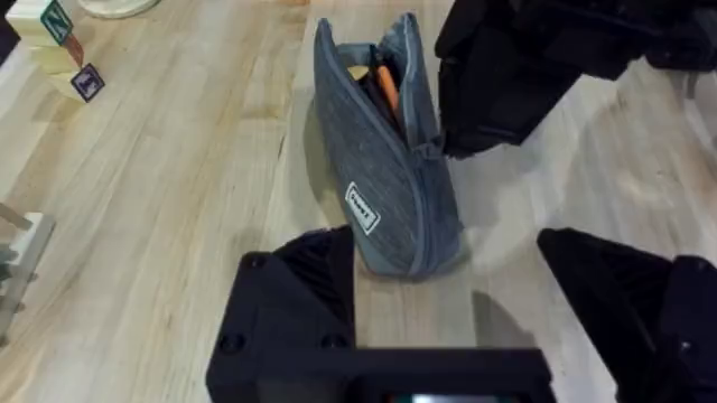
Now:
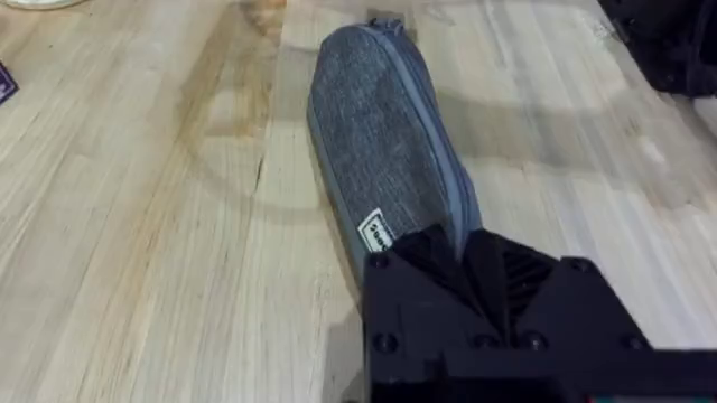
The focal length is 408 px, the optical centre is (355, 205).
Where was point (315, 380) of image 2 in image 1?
hidden
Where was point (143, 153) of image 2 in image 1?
[194, 134]
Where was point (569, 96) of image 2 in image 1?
hidden
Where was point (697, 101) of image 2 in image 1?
[699, 76]
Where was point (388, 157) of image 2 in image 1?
[363, 136]
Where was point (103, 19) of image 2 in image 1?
[163, 24]
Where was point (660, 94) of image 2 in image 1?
[654, 71]
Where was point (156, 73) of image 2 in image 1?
[204, 68]
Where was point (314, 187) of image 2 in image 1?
[323, 159]
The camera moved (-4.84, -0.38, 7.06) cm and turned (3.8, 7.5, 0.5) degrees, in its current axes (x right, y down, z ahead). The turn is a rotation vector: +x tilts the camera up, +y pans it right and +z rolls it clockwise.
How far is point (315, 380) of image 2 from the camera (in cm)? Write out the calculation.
In image 1: hidden, so can't triangulate
Depth by eye ~ 22.7 cm
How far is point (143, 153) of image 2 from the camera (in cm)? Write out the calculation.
In image 1: (194, 134)
Lens distortion: small
Without the rotation = (194, 134) rotated by (-3.8, -7.5, -0.5) degrees = (130, 160)
Parallax in x = 130 - 143 = -13 px
Pixels from centre = 130 - 355 = -225 px
Depth = (focal length * move right - pixels from centre * move ahead) / parallax = (408 * (-4.84) - (-225) * 7.06) / (-13) = (-1974.72 - (-1588.5)) / (-13) = -386.22 / (-13) = 29.7 cm
